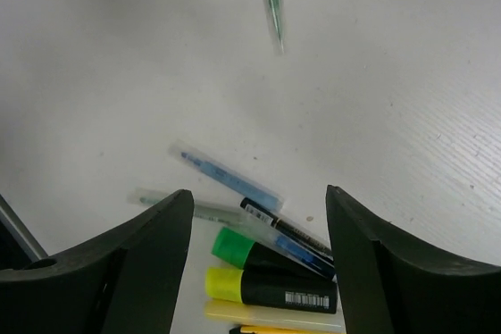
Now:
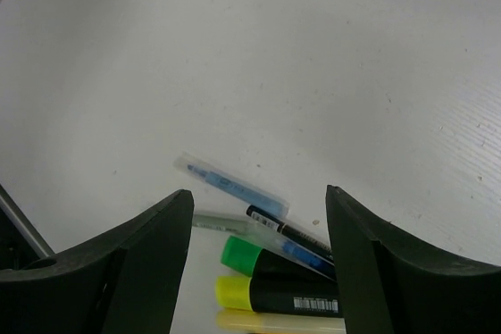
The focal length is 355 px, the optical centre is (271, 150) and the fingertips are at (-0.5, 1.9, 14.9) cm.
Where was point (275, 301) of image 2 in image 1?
[266, 294]
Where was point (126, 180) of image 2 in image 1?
[115, 164]
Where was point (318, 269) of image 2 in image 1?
[310, 265]
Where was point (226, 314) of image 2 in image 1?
[214, 305]
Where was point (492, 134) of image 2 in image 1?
[487, 145]
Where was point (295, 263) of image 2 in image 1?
[287, 258]
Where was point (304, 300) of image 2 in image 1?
[295, 295]
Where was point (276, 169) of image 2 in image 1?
[273, 163]
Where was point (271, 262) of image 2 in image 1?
[263, 255]
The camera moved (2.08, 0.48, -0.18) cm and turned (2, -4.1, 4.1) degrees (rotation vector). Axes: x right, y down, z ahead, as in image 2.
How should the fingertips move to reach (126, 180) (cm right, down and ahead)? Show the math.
Match in image 1: (115, 164)
Lens distortion: small
Without the rotation = (115, 164) rotated by (-2, 4.1, -4.1) degrees = (146, 186)
Disparity in x = 146 - 126 = 20 px
Pixels from centre = 146 - 271 = -125 px
Depth = (focal length * move right - pixels from centre * move ahead) / disparity = (355 * 2.08 - (-125) * (-0.18)) / 20 = (738.4 - 22.5) / 20 = 715.9 / 20 = 35.8 cm
Right of the camera: about -14.8 cm
Down from the camera: about 3.1 cm
From the fingertips = (right, down, depth) - fingertips = (-14.8, 3.1, 35.8) - (-0.5, 1.9, 14.9) = (-14.3, 1.2, 20.9) cm
Would the fingertips close on that exact spot? no
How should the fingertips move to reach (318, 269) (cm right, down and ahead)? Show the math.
Match in image 1: (310, 265)
Lens distortion: small
Without the rotation = (310, 265) rotated by (-2, 4.1, -4.1) degrees = (345, 276)
Disparity in x = 345 - 318 = 27 px
Pixels from centre = 345 - 271 = 74 px
Depth = (focal length * move right - pixels from centre * move ahead) / disparity = (355 * 2.08 - 74 * (-0.18)) / 27 = (738.4 - (-13.32)) / 27 = 751.72 / 27 = 27.8 cm
Right of the camera = (x - centre x) * depth / focal length = (318 - 271) * 27.8 / 355 = 3.7 cm
Down from the camera = (y - centre y) * depth / focal length = (269 - 150) * 27.8 / 355 = 9.3 cm
From the fingertips = (right, down, depth) - fingertips = (3.7, 9.3, 27.8) - (-0.5, 1.9, 14.9) = (4.2, 7.4, 12.9) cm
Would the fingertips close on that exact spot? no
